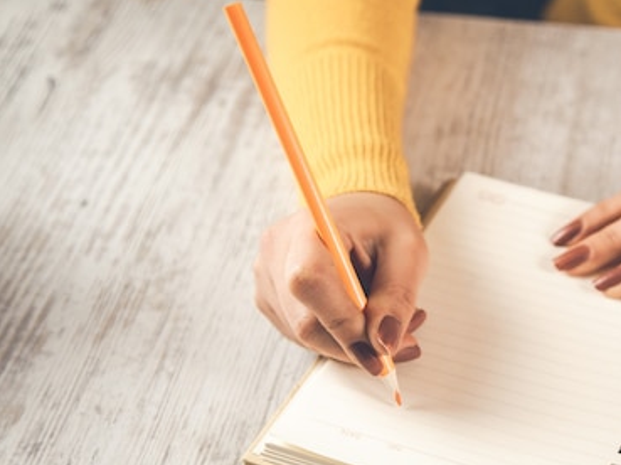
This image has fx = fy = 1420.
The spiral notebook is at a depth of 21.5in.
